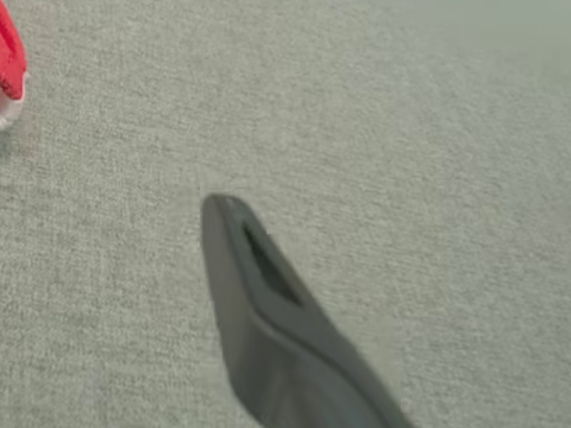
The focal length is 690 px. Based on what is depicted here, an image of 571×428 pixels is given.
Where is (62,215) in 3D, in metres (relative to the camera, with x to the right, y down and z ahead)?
(-0.060, 0.001, 0.185)

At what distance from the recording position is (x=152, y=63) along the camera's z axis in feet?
0.83

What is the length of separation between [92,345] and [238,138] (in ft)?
0.35

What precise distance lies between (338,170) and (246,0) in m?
0.11

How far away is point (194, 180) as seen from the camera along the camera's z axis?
0.22 meters

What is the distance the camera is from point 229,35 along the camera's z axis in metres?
0.30

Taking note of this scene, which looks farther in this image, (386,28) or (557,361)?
(386,28)

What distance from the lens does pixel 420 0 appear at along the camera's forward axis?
47.3 centimetres

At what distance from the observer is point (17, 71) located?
0.17 metres

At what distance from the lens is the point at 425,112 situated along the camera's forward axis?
337mm

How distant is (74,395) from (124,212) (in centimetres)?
6.0

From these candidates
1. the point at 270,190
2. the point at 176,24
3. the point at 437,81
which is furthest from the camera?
the point at 437,81

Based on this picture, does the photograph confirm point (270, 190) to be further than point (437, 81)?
No

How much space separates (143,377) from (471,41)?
344 millimetres

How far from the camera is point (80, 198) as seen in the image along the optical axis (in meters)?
0.19

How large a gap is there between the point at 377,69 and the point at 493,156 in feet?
0.20

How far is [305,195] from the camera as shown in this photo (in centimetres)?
24.9

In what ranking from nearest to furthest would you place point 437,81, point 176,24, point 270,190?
1. point 270,190
2. point 176,24
3. point 437,81

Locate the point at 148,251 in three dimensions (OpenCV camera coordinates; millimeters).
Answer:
(-37, 11, 194)

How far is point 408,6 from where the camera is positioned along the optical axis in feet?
1.47

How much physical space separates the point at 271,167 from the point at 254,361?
0.546ft

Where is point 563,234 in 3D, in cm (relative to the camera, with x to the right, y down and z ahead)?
(10.5, 0.8, 32.0)
